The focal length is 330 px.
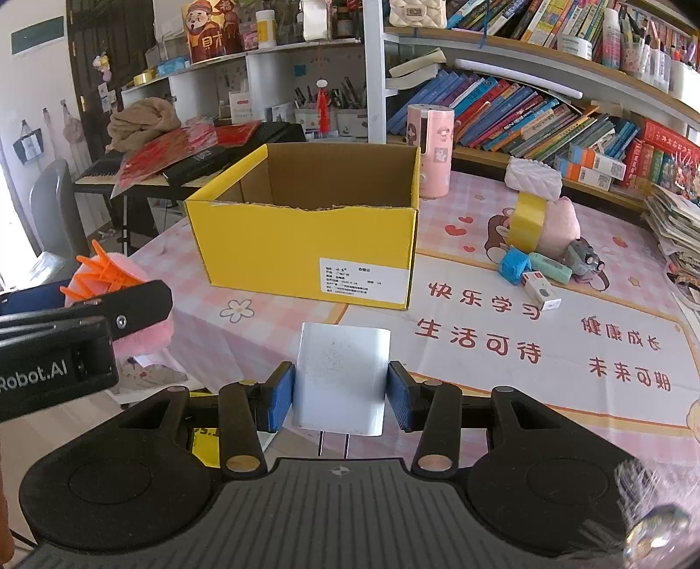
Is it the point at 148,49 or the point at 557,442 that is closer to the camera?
the point at 557,442

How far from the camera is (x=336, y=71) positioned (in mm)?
903

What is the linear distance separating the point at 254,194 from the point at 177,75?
0.932 metres

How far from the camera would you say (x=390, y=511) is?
0.045 m

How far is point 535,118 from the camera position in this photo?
0.580 meters

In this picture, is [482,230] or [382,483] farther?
[482,230]

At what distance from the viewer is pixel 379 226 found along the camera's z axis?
28.4cm

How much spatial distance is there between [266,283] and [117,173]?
2.861ft

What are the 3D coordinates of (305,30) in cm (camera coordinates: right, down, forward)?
(-7.4, -57.7, 55.1)

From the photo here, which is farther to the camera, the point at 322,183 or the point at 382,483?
the point at 322,183

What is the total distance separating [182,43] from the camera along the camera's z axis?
849 millimetres

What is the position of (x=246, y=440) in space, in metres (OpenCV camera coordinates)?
(-0.020, 0.033, 0.065)

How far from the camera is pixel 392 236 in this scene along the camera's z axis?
0.287 m

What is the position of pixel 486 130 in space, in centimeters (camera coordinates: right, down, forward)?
(35.4, -38.7, 66.0)

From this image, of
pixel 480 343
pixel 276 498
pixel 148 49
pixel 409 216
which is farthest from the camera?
pixel 148 49

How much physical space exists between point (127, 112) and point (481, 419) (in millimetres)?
1388

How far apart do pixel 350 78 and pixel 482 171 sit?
0.547 metres

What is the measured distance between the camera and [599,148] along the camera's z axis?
0.533m

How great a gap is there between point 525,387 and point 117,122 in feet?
4.595

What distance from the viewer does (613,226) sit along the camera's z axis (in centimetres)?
49.3

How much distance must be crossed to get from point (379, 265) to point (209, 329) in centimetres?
19.8

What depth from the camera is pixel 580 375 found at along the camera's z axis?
0.836ft

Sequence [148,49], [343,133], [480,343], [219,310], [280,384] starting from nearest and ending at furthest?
[280,384] < [480,343] < [219,310] < [343,133] < [148,49]
